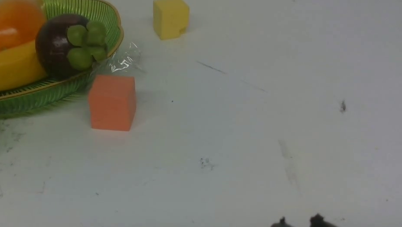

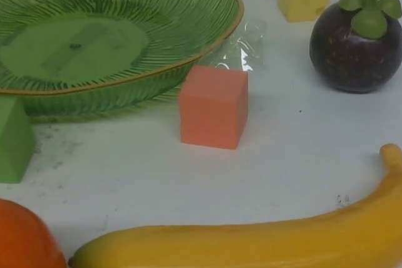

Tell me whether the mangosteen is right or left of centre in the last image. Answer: Right.
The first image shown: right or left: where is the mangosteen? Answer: Left.
